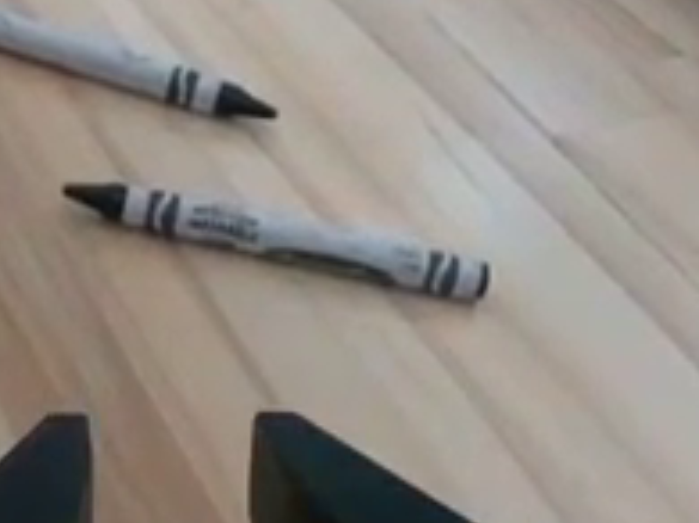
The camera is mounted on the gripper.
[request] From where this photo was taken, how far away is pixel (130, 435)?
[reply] Pixel (130, 435) sits about 0.207 metres away.
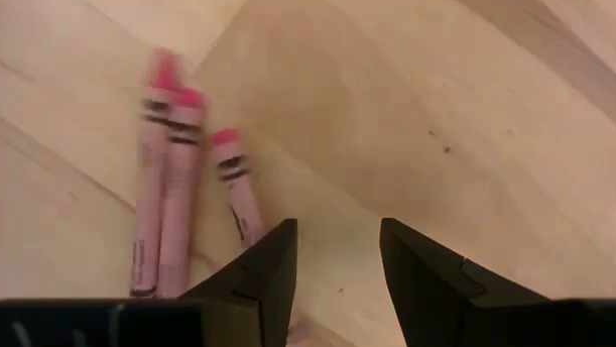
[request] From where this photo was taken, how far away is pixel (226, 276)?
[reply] Pixel (226, 276) sits about 0.066 metres away.
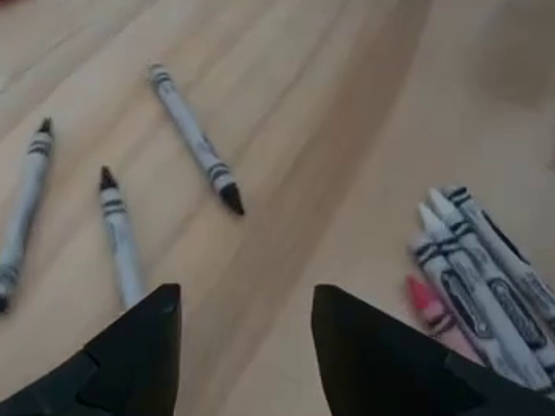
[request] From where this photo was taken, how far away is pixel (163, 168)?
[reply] Pixel (163, 168) sits about 0.217 metres away.
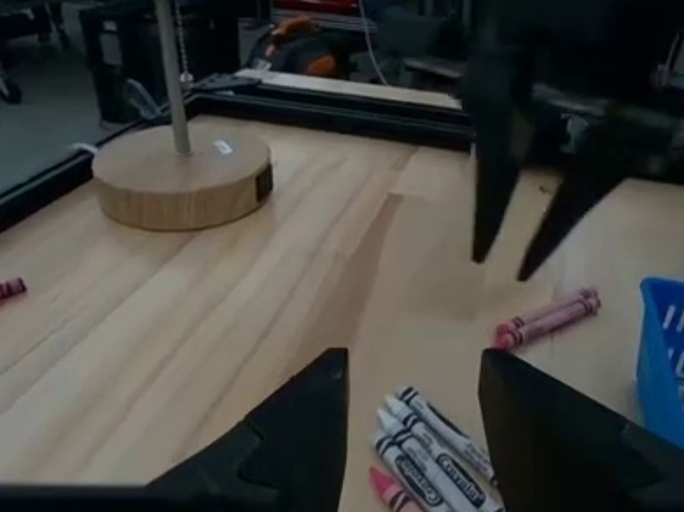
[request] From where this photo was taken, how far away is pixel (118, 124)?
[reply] Pixel (118, 124) sits about 2.989 metres away.
